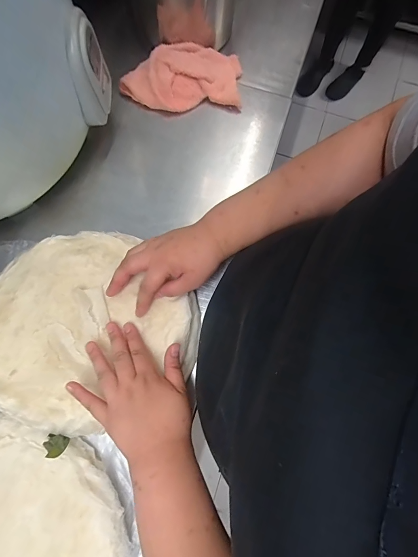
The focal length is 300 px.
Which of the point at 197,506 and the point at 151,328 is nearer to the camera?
the point at 197,506

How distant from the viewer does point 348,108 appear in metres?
1.423

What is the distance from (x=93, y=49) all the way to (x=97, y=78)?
1.18 inches

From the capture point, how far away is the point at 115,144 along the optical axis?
0.474m

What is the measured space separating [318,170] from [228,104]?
0.798ft

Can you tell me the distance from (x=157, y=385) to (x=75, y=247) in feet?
0.718

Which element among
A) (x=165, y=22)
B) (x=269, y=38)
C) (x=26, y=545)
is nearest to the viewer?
(x=26, y=545)

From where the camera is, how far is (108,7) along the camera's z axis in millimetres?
457

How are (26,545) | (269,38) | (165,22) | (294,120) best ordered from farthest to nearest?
(294,120)
(269,38)
(165,22)
(26,545)

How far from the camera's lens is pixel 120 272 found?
37.1 cm

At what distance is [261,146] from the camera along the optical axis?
0.470 meters

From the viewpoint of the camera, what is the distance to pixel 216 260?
1.202ft

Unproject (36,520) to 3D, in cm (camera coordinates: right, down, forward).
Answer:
(-20.3, 28.5, 35.3)

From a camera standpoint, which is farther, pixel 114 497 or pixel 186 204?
pixel 186 204

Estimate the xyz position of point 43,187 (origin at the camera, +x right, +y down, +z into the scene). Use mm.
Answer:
(-244, -133, 440)

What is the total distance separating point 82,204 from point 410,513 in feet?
1.610

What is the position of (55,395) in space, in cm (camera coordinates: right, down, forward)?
(-18.7, 14.3, 36.7)

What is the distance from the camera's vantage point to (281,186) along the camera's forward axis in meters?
0.338

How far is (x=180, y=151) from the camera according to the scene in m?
0.470

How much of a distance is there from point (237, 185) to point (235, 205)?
0.116 meters

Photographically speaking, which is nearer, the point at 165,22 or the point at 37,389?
the point at 37,389

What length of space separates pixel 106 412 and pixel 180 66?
0.492 meters

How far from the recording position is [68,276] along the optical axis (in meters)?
0.401
